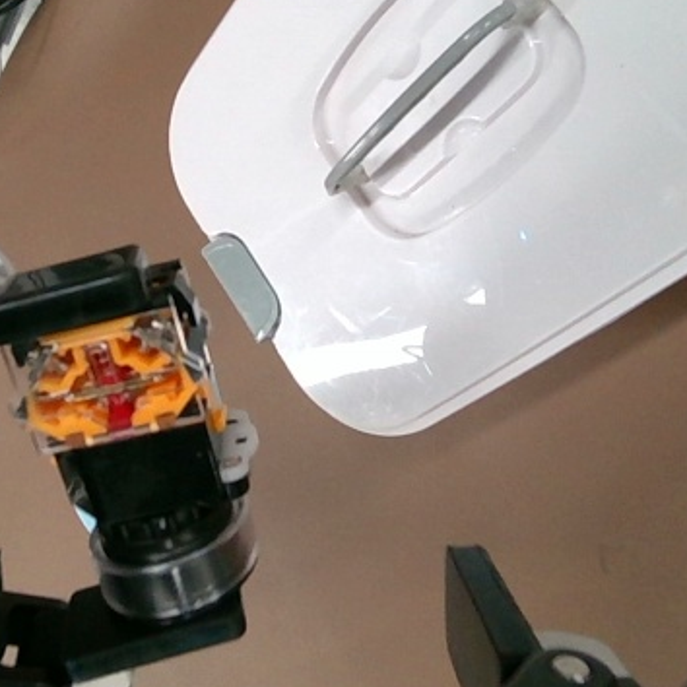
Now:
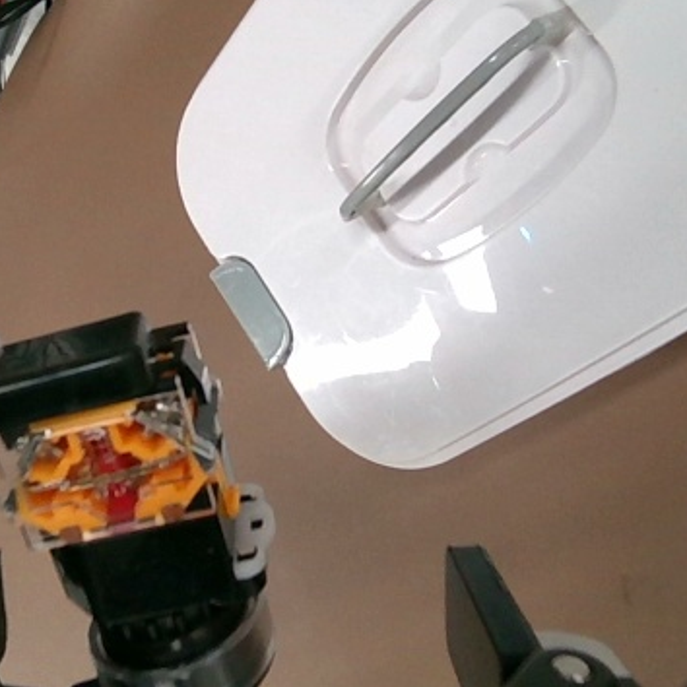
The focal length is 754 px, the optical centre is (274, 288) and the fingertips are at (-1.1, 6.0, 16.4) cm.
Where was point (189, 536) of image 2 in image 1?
[180, 442]
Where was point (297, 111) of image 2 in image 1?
[285, 91]
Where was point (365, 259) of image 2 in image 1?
[350, 233]
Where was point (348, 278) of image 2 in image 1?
[333, 252]
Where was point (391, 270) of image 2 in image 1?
[374, 243]
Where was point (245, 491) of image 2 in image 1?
[232, 416]
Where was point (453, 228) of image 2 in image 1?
[433, 201]
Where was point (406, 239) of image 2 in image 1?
[389, 213]
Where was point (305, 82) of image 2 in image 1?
[292, 63]
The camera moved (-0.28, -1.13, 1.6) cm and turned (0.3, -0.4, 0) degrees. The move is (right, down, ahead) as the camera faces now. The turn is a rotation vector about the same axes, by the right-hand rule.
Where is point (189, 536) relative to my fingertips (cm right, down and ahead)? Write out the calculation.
In image 1: (180, 442)
Lens distortion: small
With the camera's turn undone = (180, 442) rotated by (-0.3, 0.4, 0) degrees = (185, 446)
Disparity in y = 446 − 536 = -90 px
Pixels from centre = 446 − 288 = 158 px
Depth = (focal length × move down − pixels from centre × move ahead) ÷ disparity = (754 × (-1.13) − 158 × 1.6) ÷ (-90) = (-852.02 − 252.8) ÷ (-90) = -1104.82 ÷ (-90) = 12.3 cm
Right of the camera = (x − centre x) × depth ÷ focal length = (189 − 274) × 12.3 ÷ 754 = -1.4 cm
Down from the camera = (y − centre y) × depth ÷ focal length = (536 − 288) × 12.3 ÷ 754 = 4.0 cm
Offset = (right, down, depth) − fingertips = (-1.4, 4.0, 12.3) − (-1.1, 6.0, 16.4) = (-0.3, -2.0, -4.1) cm
Between the fingers? no
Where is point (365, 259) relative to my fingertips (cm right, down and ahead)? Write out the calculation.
In image 1: (350, 233)
Lens distortion: small
With the camera's turn undone = (350, 233) rotated by (-0.3, 0.4, 0) degrees = (355, 237)
Disparity in y = 237 − 259 = -22 px
Pixels from centre = 237 − 288 = -51 px
Depth = (focal length × move down − pixels from centre × move ahead) ÷ disparity = (754 × (-1.13) − (-51) × 1.6) ÷ (-22) = (-852.02 − (-81.6)) ÷ (-22) = -770.42 ÷ (-22) = 35.0 cm
Right of the camera = (x − centre x) × depth ÷ focal length = (365 − 274) × 35.0 ÷ 754 = 4.2 cm
Down from the camera = (y − centre y) × depth ÷ focal length = (259 − 288) × 35.0 ÷ 754 = -1.3 cm
Offset = (right, down, depth) − fingertips = (4.2, -1.3, 35.0) − (-1.1, 6.0, 16.4) = (5.3, -7.3, 18.6) cm
Between the fingers? no
